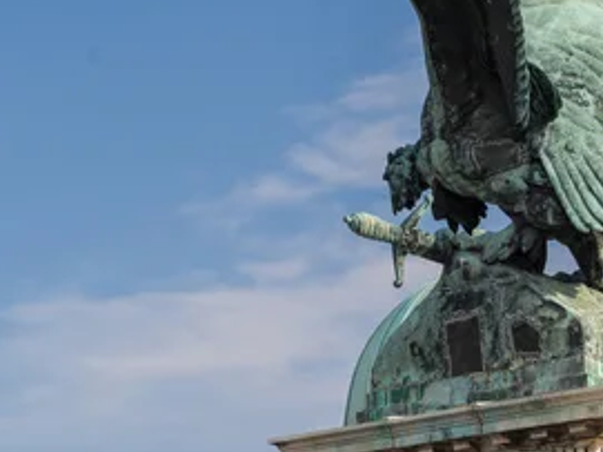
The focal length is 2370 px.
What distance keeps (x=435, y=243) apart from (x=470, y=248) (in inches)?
15.3

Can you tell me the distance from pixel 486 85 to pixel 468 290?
1.76 metres

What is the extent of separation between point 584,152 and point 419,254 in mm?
1941

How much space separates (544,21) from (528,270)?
2.28 metres

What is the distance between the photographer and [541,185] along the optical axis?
20.0 metres

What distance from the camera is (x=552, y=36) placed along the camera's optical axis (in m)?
20.9

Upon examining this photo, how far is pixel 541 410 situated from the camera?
1912cm

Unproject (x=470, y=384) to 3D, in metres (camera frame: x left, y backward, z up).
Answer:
(-1.42, -20.07, -1.32)

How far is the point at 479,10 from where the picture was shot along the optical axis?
19815 mm

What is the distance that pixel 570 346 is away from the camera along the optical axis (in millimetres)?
19619

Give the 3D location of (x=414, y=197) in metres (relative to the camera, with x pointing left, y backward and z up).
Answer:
(-1.01, -21.26, 0.26)

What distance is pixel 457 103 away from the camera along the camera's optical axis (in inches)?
812

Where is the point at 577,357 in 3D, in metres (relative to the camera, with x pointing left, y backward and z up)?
(-2.24, -19.50, -1.07)

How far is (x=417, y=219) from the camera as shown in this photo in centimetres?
2117

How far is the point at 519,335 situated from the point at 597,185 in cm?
140

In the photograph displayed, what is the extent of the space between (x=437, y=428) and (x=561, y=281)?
1.73m

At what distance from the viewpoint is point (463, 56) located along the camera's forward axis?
67.0 feet

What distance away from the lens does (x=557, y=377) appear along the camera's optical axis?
19.6 m
